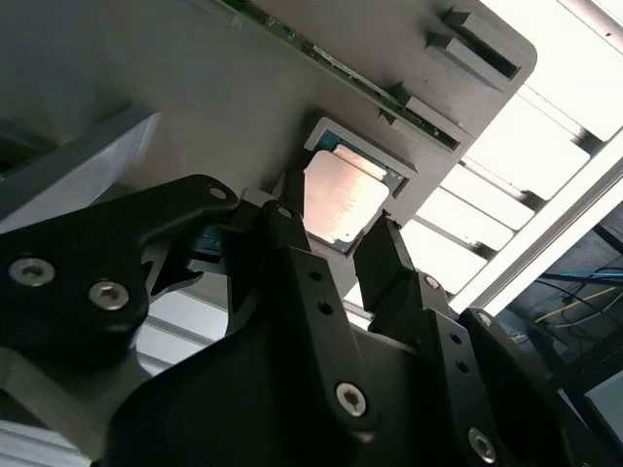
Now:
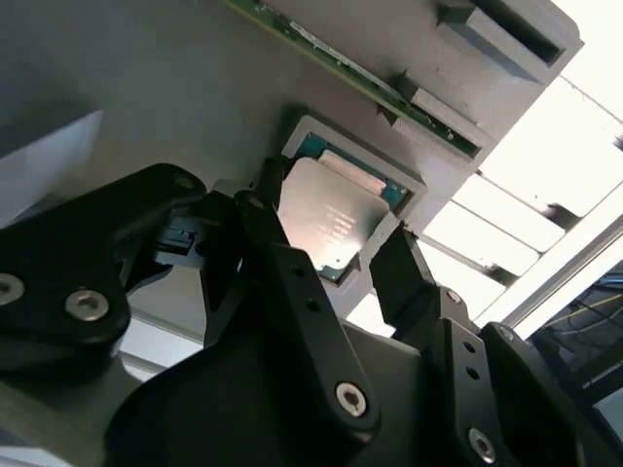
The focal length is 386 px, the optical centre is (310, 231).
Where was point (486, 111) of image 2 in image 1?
[466, 113]
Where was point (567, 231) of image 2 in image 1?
[536, 212]
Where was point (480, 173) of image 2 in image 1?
[463, 163]
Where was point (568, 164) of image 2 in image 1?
[535, 157]
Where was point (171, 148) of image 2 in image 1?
[213, 143]
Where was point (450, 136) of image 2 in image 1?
[436, 133]
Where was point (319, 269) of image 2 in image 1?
[332, 242]
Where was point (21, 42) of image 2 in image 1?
[101, 60]
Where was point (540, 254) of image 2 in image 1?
[515, 232]
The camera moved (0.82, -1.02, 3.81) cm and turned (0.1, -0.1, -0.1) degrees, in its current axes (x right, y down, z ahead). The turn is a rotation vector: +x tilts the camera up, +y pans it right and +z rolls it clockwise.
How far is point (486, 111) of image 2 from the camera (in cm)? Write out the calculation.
Same point in image 1: (466, 113)
Lens distortion: small
Without the rotation = (466, 113) rotated by (-0.1, 0.1, 0.1) degrees = (467, 114)
Parallax in x = 467 - 486 = -19 px
Pixels from centre = 467 - 310 = 157 px
Depth = (focal length · move right - pixels from centre · move ahead) / parallax = (386 · 0.82 - 157 · 3.81) / (-19) = (316.52 - 598.17) / (-19) = -281.65 / (-19) = 14.8 cm
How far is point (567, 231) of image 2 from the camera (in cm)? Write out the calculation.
Same point in image 1: (536, 212)
Lens distortion: small
Without the rotation = (536, 212) rotated by (-0.1, 0.1, 0.1) degrees = (537, 213)
Parallax in x = 537 - 567 = -30 px
Pixels from centre = 537 - 310 = 227 px
Depth = (focal length · move right - pixels from centre · move ahead) / parallax = (386 · 0.82 - 227 · 3.81) / (-30) = (316.52 - 864.87) / (-30) = -548.35 / (-30) = 18.3 cm
